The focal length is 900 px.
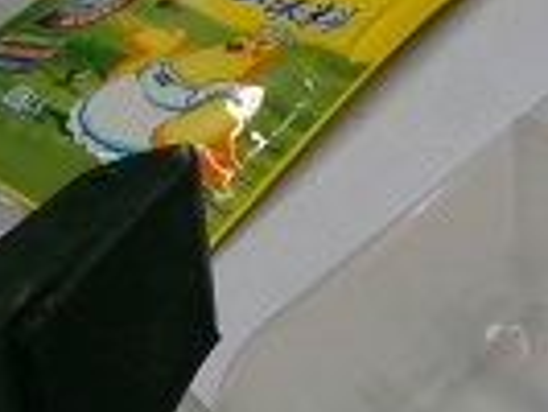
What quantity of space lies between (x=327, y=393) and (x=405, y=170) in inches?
3.83

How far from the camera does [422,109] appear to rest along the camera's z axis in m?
0.29

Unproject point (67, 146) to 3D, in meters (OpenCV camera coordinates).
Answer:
(-0.060, -0.019, 0.295)

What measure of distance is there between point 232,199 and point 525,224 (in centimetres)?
9.7

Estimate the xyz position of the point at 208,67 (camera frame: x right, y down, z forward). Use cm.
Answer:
(-2.0, -4.5, 30.4)

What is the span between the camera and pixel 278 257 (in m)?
0.27

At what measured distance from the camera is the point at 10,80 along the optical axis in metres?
0.32

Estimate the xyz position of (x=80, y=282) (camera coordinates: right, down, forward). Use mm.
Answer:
(-14, 6, 75)

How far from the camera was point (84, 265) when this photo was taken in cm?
7.6

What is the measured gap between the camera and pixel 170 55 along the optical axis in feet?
1.02

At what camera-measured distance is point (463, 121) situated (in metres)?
0.28

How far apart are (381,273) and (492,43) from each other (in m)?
0.15

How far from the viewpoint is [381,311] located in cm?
19.5

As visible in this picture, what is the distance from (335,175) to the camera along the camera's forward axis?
0.28 meters

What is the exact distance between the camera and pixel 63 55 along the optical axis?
0.32 meters
